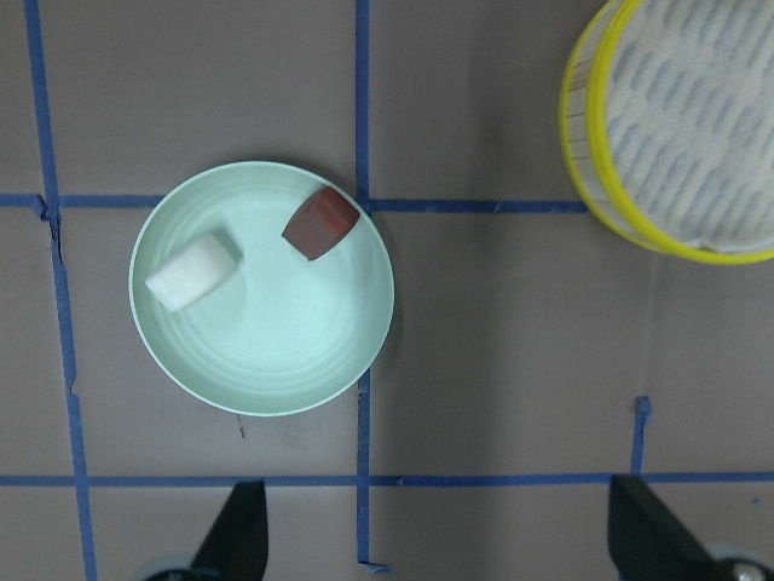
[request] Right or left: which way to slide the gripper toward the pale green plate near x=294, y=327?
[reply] Left.
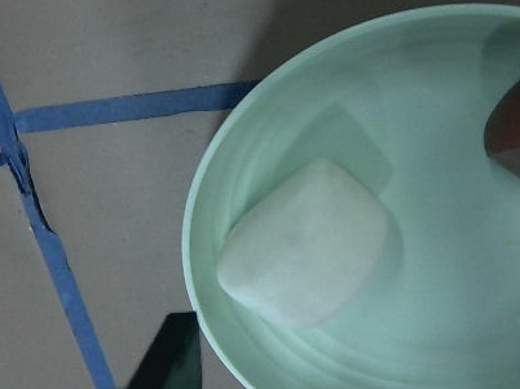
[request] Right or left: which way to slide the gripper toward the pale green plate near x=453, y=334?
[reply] Right.
